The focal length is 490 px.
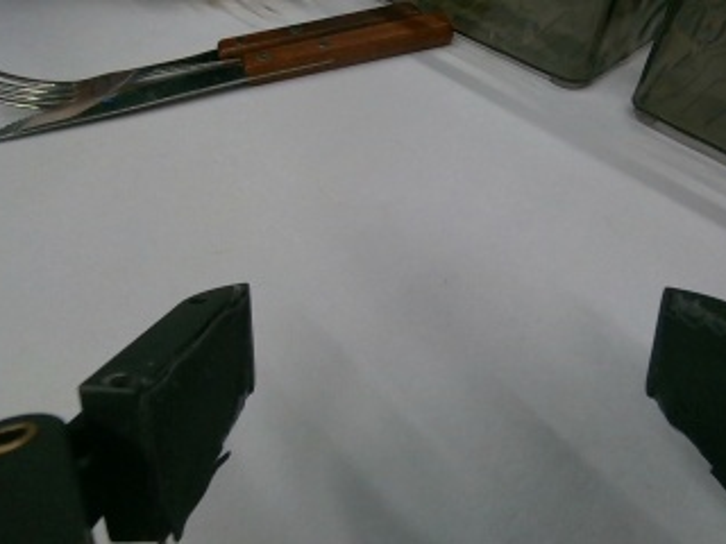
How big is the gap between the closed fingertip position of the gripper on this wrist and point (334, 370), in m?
0.04

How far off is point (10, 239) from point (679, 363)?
19.9 centimetres

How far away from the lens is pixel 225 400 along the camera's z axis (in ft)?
0.26

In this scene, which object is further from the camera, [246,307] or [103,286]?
[103,286]

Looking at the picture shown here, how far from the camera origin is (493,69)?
0.22 m

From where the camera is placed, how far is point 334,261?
0.15 m

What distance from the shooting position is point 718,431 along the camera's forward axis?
0.234ft

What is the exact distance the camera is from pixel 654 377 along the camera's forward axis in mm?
87

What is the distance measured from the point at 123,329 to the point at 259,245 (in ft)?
0.15

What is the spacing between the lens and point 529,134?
18.6 centimetres

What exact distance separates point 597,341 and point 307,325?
0.08 metres

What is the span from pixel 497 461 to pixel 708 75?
5.81 inches

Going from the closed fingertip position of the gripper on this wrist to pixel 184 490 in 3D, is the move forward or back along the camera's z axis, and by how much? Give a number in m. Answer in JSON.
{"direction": "back", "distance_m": 0.044}

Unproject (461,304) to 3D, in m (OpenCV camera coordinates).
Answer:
(0.029, 0.009, 0.140)

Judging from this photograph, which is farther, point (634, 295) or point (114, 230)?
point (114, 230)

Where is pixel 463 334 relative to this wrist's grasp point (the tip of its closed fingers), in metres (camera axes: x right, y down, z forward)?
(0.010, 0.011, 0.023)

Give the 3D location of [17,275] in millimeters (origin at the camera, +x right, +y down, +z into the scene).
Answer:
(-109, 1, 164)

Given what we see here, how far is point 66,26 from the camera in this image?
0.28 m

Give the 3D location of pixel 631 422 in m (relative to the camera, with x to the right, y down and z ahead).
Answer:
(0.065, 0.037, 0.115)

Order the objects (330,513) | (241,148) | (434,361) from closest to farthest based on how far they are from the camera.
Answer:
(330,513) → (434,361) → (241,148)

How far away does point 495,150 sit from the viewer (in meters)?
0.18

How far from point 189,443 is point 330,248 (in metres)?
0.10

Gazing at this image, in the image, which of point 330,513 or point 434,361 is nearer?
point 330,513

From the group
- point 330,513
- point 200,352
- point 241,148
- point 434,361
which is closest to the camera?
point 200,352

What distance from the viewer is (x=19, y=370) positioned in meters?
0.14

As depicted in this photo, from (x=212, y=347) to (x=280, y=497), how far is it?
54 mm

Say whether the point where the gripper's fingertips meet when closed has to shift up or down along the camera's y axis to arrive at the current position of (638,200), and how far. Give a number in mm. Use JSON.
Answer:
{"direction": "up", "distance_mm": 31}
